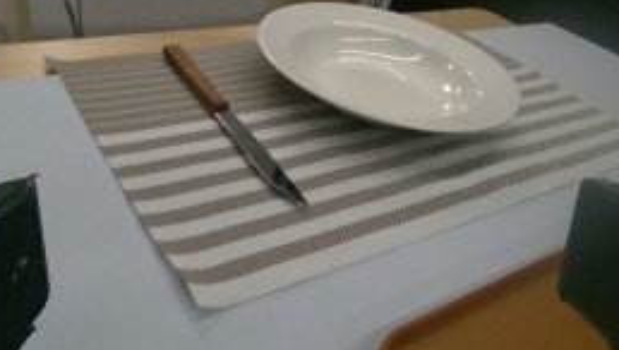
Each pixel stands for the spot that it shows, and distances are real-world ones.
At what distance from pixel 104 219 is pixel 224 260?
2.65 inches

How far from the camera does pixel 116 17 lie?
201.6 centimetres

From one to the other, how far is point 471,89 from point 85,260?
1.078 feet

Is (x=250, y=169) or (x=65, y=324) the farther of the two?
(x=250, y=169)

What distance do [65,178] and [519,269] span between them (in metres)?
0.251

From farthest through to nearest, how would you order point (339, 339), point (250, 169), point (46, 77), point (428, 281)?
point (46, 77)
point (250, 169)
point (428, 281)
point (339, 339)

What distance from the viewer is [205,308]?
0.763ft

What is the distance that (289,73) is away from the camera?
371 mm

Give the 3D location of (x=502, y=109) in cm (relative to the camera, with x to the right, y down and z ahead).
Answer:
(14.0, -4.8, 40.3)

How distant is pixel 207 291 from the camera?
0.240 m

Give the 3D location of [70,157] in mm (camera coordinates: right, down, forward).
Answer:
(-142, -11, 294)

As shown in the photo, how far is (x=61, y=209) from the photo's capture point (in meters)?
0.259

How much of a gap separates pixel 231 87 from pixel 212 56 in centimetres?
5.4

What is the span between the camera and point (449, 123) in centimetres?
37.7

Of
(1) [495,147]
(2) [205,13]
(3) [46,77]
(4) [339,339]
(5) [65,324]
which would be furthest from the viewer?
(2) [205,13]

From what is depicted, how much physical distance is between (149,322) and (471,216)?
21.0 centimetres

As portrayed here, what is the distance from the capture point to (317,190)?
0.323 m

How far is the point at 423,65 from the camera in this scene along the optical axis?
0.479 metres

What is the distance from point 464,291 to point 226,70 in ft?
0.826

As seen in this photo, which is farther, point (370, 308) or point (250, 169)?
point (250, 169)

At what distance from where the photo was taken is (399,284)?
0.909 ft

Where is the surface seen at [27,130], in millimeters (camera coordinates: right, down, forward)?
(-176, -28, 305)

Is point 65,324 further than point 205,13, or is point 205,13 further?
point 205,13
